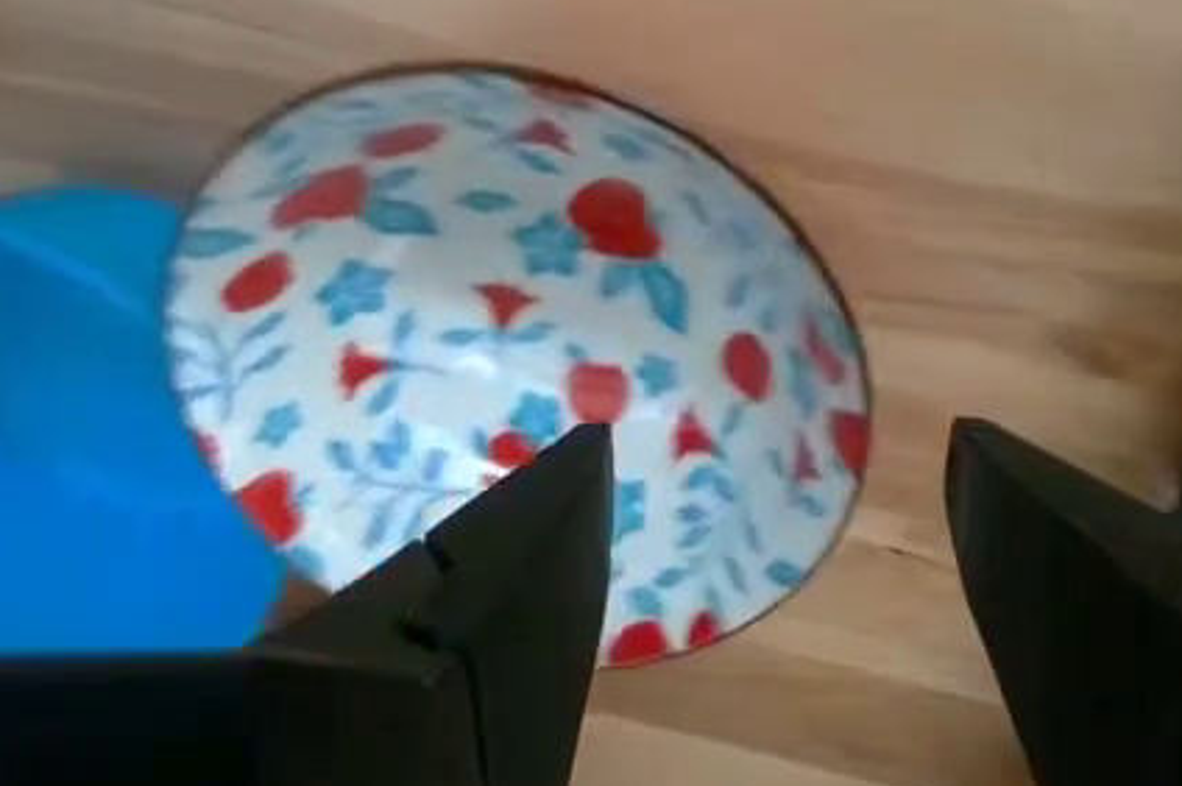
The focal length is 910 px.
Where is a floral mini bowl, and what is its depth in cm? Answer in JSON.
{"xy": [486, 268], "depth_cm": 19.7}
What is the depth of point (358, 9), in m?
0.186
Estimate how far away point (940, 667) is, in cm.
24.6
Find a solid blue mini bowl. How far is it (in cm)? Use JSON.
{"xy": [15, 500], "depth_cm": 23.8}
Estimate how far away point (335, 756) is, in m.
0.041
